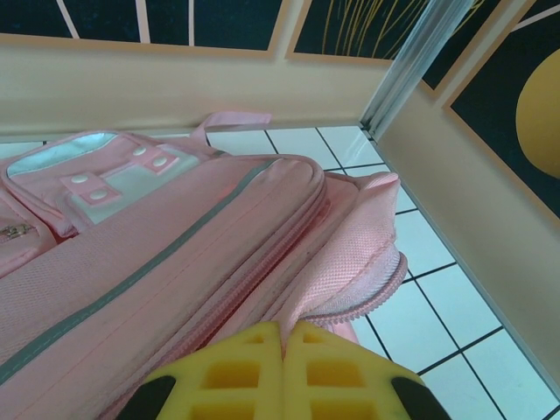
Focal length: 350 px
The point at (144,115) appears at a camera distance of 47.9 centimetres.
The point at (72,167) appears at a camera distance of 34.4 centimetres.
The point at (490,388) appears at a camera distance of 39.8 centimetres.
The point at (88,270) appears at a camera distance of 24.8 centimetres.
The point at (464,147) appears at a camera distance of 55.7 centimetres.
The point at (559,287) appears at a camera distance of 46.6 centimetres.
